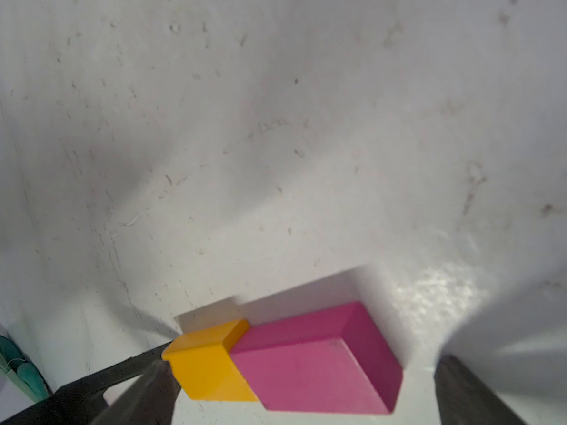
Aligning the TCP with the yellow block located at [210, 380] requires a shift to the left.
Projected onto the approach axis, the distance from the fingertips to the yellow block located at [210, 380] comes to 3 cm.
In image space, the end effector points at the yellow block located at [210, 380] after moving down.
